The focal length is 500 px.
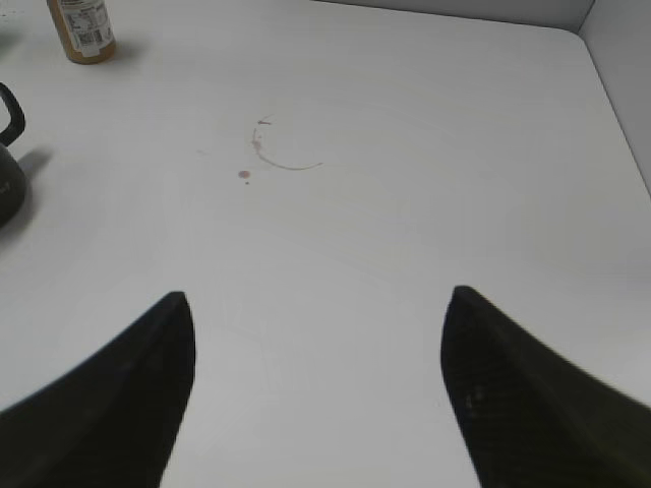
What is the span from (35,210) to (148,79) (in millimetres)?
183

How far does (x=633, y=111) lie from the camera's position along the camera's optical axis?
50.3 cm

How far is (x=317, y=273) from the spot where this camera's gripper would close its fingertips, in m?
0.26

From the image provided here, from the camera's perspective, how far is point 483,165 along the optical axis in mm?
466

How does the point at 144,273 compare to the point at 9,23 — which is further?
the point at 9,23

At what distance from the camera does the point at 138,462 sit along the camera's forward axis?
0.284 ft

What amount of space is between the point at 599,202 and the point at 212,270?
0.34 m

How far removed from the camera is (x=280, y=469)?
296 mm

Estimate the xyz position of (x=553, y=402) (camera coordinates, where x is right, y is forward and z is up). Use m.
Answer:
(0.033, 0.075, -0.026)

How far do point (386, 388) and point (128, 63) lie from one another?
0.42m

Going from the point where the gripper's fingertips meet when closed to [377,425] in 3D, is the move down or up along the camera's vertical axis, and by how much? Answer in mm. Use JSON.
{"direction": "down", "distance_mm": 100}

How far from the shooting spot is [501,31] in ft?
2.02

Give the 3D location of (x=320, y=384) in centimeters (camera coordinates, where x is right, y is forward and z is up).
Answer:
(-0.4, 32.8, -10.5)

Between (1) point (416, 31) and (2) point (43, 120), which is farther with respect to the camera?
(1) point (416, 31)

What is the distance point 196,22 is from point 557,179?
0.43 meters

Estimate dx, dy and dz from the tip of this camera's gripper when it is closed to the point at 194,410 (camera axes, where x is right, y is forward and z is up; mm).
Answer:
(-82, 192, -90)

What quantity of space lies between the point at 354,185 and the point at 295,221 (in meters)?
0.07

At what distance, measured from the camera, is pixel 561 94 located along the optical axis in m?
0.54

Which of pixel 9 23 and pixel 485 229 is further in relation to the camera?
pixel 9 23

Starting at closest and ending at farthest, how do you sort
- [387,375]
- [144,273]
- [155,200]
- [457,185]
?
[387,375] → [144,273] → [155,200] → [457,185]

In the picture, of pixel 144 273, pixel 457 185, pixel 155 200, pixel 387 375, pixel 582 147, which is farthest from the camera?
pixel 582 147

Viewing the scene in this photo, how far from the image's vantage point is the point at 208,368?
1.080ft

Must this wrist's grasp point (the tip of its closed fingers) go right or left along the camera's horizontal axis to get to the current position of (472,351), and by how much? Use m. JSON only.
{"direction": "right", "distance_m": 0.031}

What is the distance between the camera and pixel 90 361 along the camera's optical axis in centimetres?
8.7

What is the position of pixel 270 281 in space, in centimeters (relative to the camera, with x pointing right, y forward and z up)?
(-4.3, 37.3, -4.2)

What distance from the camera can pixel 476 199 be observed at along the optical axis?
0.44 metres

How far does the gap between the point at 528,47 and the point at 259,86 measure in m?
0.33
